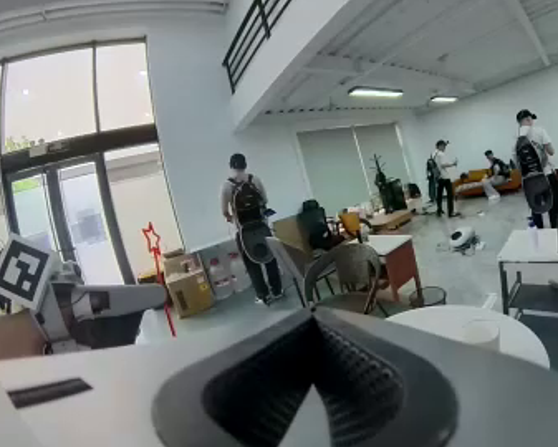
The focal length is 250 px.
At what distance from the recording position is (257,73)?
2.848m

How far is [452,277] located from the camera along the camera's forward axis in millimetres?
2458

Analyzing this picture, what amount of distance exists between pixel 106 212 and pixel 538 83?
8.656 m

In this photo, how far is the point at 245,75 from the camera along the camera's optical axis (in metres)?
3.174

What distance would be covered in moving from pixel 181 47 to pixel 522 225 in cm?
640.2

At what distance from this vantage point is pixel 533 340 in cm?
39.0

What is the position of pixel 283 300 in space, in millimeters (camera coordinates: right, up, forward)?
(48, -947, 3067)

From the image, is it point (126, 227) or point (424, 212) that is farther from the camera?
point (424, 212)

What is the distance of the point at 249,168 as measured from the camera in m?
4.332

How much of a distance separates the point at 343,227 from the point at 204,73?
3.742 meters

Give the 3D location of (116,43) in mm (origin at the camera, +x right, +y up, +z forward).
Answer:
(-3033, 3039, 3476)

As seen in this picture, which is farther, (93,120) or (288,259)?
(93,120)

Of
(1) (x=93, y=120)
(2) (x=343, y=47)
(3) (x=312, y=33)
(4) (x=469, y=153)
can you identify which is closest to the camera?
(3) (x=312, y=33)

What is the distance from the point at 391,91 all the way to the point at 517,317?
3581 millimetres

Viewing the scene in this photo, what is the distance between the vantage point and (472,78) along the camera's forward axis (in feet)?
12.613

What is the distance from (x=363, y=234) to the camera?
2136 millimetres

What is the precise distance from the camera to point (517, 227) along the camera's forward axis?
9.127 ft

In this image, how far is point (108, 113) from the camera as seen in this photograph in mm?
3587

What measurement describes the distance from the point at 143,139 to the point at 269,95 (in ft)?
7.685

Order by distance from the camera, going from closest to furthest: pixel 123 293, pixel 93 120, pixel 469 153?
pixel 123 293 → pixel 93 120 → pixel 469 153

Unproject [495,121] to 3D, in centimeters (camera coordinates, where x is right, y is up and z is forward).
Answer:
(491.7, 222.8, 410.9)

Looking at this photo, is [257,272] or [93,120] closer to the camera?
[257,272]

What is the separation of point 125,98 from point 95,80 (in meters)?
0.635
